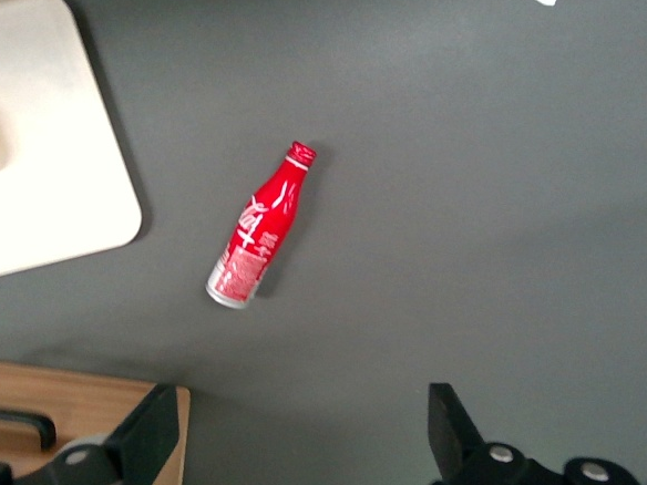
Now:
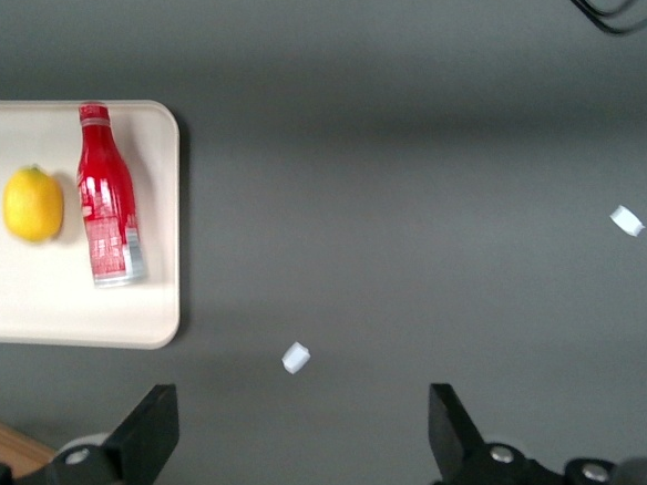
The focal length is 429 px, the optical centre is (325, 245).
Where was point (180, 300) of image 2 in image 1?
[134, 190]
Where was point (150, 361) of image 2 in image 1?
[125, 260]
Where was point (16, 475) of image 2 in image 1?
on the gripper
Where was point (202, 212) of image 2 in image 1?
[125, 96]
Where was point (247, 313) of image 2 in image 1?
[204, 186]
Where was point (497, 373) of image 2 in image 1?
[454, 177]
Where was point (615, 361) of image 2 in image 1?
[557, 136]
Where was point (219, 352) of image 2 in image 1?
[189, 231]
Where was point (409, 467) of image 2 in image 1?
[394, 286]
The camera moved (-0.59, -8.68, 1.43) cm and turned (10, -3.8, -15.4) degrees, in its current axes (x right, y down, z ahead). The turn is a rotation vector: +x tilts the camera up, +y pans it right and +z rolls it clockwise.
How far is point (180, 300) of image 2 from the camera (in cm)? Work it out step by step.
Match in image 1: (134, 190)
Lens distortion: small
Without the rotation = (134, 190) rotated by (-10, 3.8, 15.4) degrees = (180, 222)
Disparity in y = 222 - 300 = -78 px
Pixels from centre = 222 - 245 = -23 px
Depth = (focal length * move down - pixels from centre * move ahead) / disparity = (429 * (-8.68) - (-23) * 1.43) / (-78) = (-3723.72 - (-32.89)) / (-78) = -3690.83 / (-78) = 47.3 cm
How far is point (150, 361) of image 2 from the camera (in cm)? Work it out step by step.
Match in image 1: (125, 260)
Lens distortion: small
Without the rotation = (125, 260) rotated by (-10, 3.8, 15.4) degrees = (150, 284)
Disparity in y = 284 - 361 = -77 px
Pixels from centre = 284 - 245 = 39 px
Depth = (focal length * move down - pixels from centre * move ahead) / disparity = (429 * (-8.68) - 39 * 1.43) / (-77) = (-3723.72 - 55.77) / (-77) = -3779.49 / (-77) = 49.1 cm
